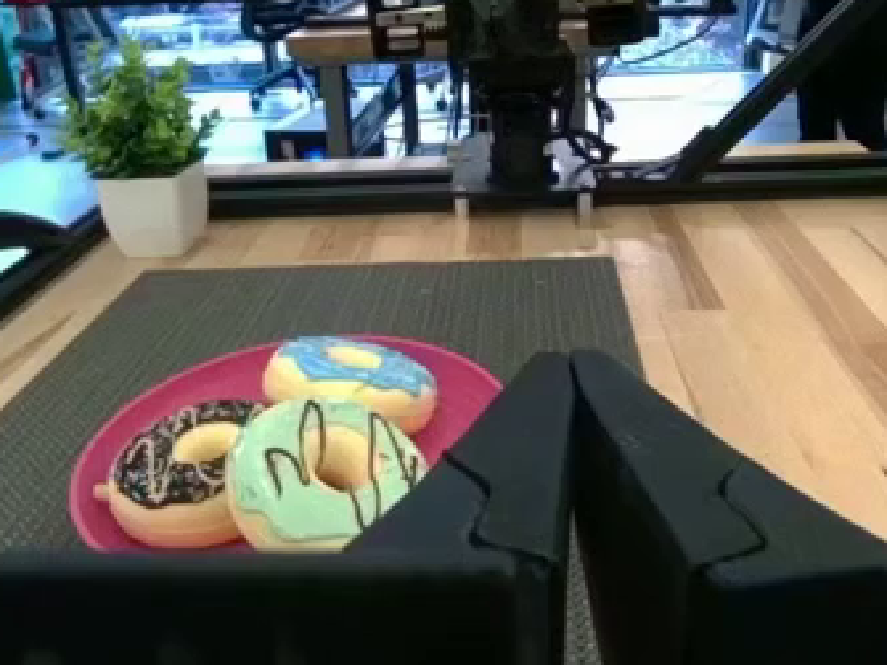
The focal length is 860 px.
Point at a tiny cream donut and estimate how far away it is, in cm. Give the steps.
Location: (326, 464)
Opposite edges: (247, 539), (373, 413)
Apparent size = √((373 - 247)² + (539 - 413)²) = 178 px
Actual size ≈ 7.2 cm
Distance from the camera = focal length × actual size / apparent size = 860 × 7.2 / 178 = 34.8 cm
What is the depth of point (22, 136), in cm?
438.5
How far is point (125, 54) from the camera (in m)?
0.658
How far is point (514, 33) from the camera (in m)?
0.538
